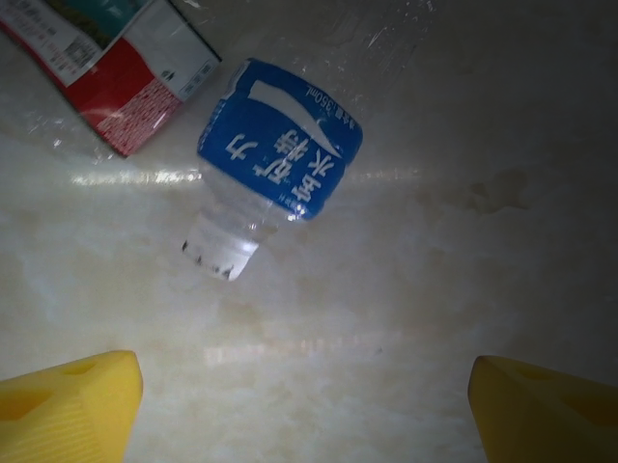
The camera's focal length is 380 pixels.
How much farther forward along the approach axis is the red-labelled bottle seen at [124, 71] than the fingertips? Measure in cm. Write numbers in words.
Ten centimetres
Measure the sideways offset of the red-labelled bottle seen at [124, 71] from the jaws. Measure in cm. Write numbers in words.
Left by eight centimetres
